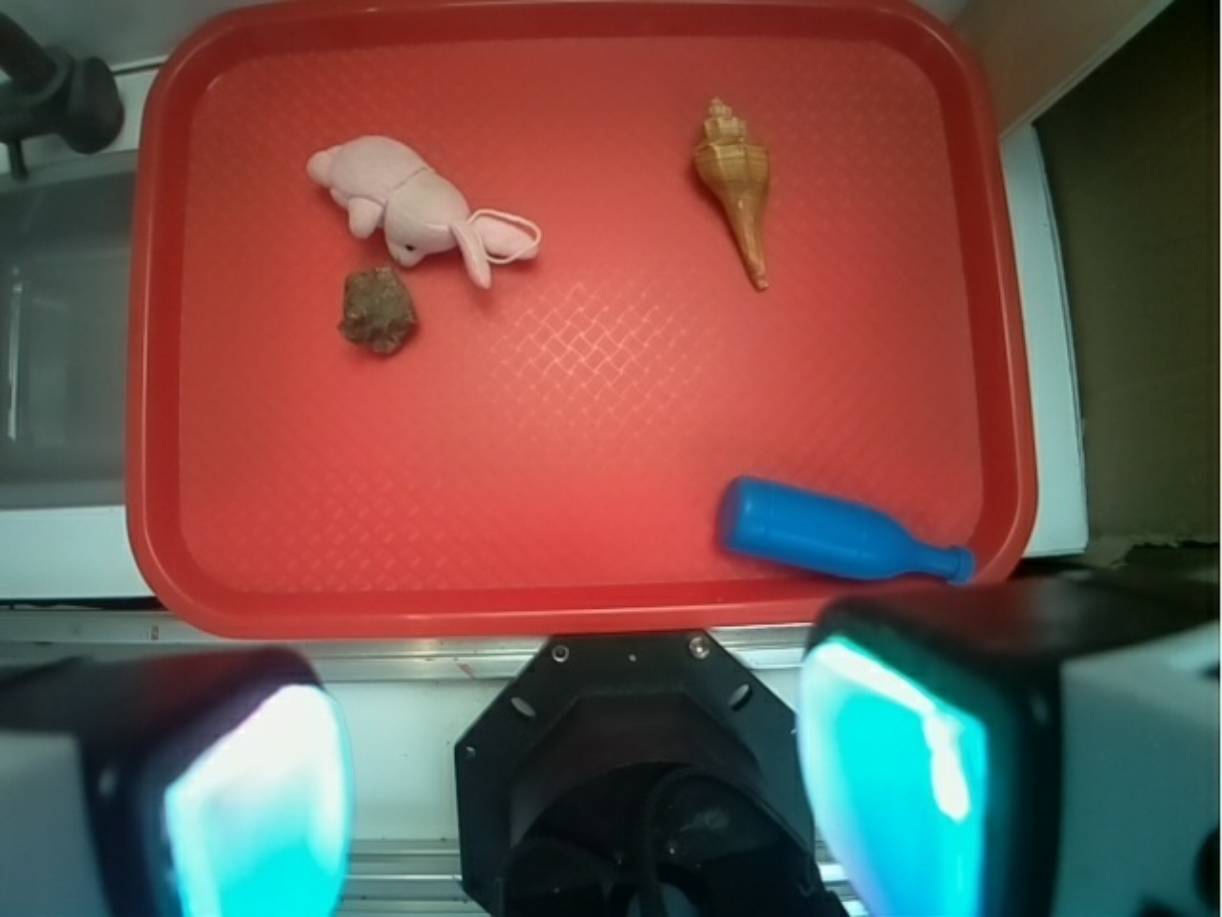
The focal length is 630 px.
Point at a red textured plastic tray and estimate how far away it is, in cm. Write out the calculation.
Position in the image: (573, 478)
Edge pixels: (130, 319), (1020, 319)
Size in the image = 1020 - 130 = 890 px
Physical size ≈ 41.4 cm
Distance from the camera = focal length · physical size / size in the image = 630 · 41.4 / 890 = 29.3 cm
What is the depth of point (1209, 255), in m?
0.226
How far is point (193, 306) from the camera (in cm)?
29.5
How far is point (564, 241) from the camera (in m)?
0.299
